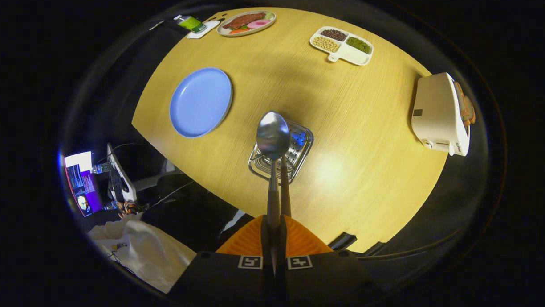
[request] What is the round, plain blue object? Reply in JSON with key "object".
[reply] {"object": "plate"}
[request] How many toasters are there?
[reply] Just one
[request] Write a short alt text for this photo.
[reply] A fisheye view of a gripper holding a spoon above a wooden table set with food and kitchen items.
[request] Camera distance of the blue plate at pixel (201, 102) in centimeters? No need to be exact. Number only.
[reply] 32
